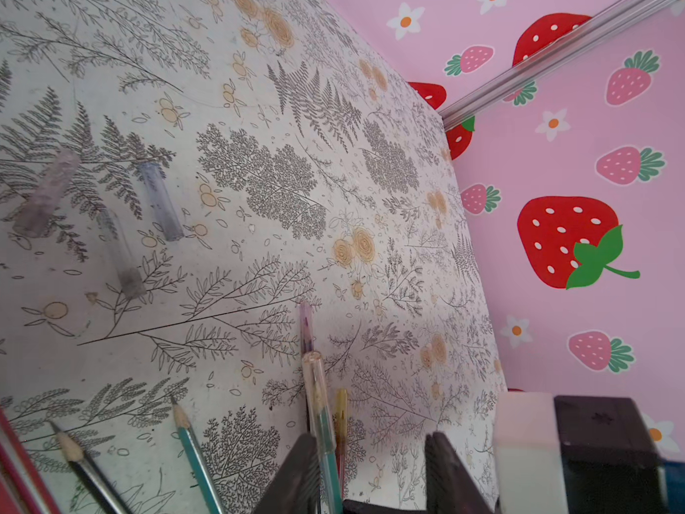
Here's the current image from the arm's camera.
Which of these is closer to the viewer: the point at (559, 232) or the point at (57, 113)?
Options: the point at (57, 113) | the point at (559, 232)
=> the point at (57, 113)
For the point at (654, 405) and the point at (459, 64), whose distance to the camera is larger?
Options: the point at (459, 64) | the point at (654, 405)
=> the point at (459, 64)
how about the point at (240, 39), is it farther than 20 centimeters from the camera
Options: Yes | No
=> Yes
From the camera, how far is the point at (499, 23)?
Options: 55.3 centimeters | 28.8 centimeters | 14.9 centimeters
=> 55.3 centimeters
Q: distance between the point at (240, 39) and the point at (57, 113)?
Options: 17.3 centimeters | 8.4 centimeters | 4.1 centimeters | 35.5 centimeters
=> 17.3 centimeters
